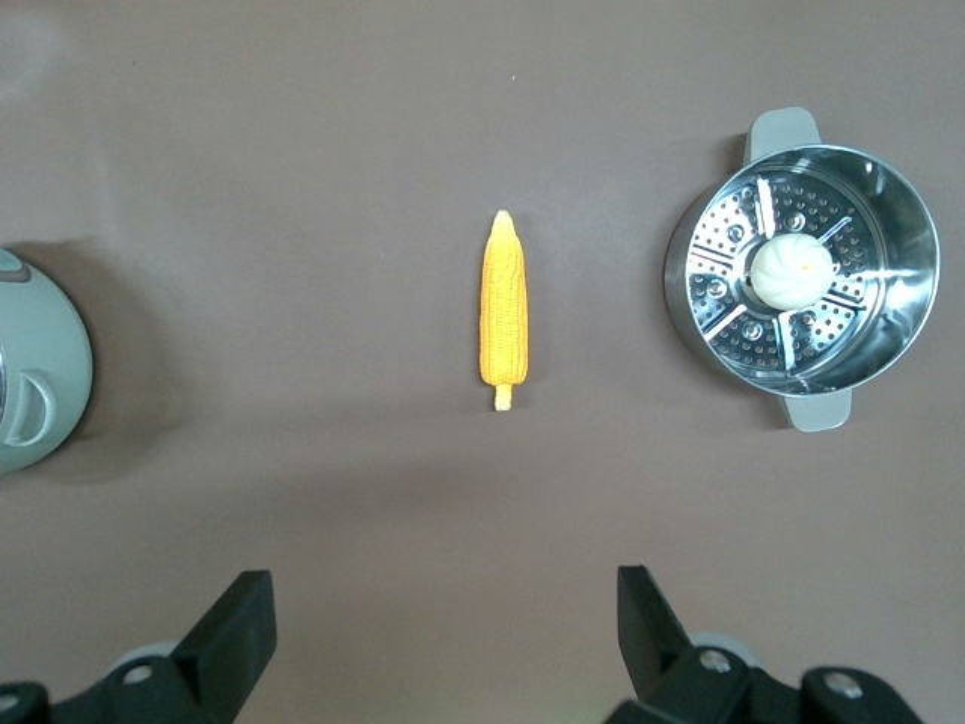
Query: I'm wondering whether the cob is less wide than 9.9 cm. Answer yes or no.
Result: yes
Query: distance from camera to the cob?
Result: Roughly 59 cm from the viewpoint.
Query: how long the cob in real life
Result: Roughly 21 cm at its longest.
